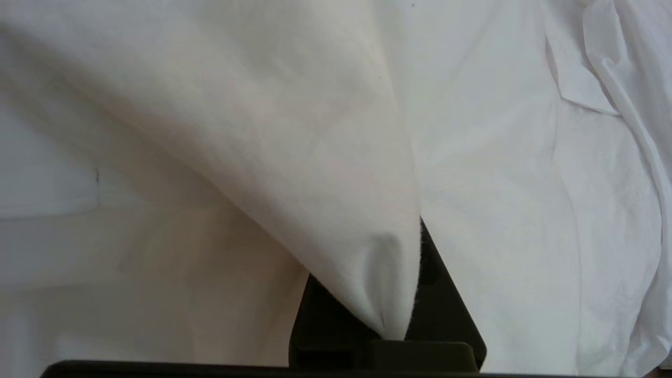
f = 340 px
Let me know the depth of the point at (644, 254). Use centimeters. Answer in JSON.
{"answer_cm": 43.9}

Say how much deeper the point at (628, 56) sits than the point at (629, 270). Use centimeters. Answer in JSON.
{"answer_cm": 9.0}

What's the distance from my viewpoint to the point at (634, 82)? Use centimeters. Answer in JSON.
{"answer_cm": 48.7}

closer to camera: the point at (654, 40) or the point at (619, 260)? Answer in JSON.
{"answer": "point at (619, 260)"}

